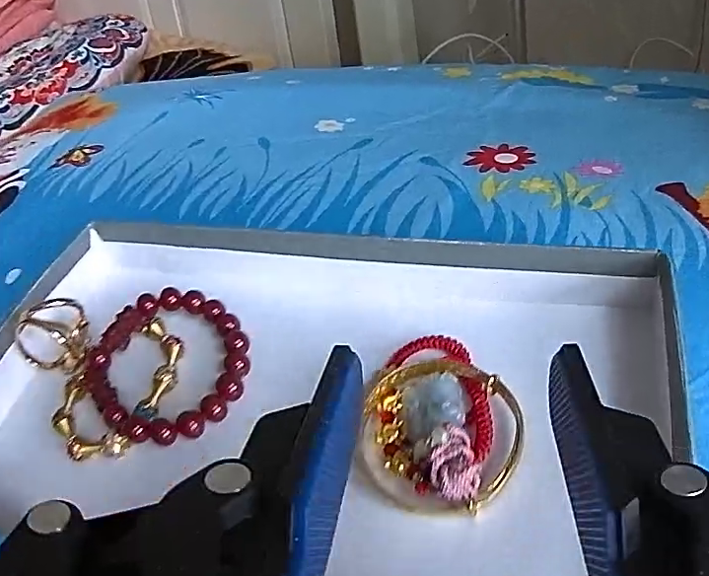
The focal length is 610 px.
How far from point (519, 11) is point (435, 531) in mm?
630

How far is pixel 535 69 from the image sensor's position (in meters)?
0.431

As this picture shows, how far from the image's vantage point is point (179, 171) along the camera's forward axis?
412 millimetres

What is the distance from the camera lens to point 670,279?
21.0cm

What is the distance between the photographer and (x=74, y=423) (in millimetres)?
249

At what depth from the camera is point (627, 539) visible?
0.068 metres

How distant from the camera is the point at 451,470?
0.186m

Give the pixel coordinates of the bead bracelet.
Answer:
(171,370)

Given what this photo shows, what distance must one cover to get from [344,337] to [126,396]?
103 millimetres

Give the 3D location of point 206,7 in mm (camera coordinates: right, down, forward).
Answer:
(-264, -459, 927)

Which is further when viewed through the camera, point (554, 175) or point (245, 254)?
point (554, 175)

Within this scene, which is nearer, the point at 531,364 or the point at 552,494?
the point at 552,494

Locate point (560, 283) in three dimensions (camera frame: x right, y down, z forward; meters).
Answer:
(0.085, -0.001, 0.244)

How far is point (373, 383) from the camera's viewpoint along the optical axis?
238 mm

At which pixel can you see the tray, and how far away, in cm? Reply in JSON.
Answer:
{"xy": [373, 247], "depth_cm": 26.4}

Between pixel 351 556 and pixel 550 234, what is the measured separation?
0.608 feet

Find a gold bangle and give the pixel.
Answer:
(506, 459)

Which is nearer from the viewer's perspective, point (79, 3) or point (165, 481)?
point (165, 481)

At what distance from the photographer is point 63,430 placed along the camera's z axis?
0.797 feet

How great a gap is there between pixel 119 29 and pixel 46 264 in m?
0.595

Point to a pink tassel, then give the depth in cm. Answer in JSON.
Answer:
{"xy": [456, 469], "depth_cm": 18.6}
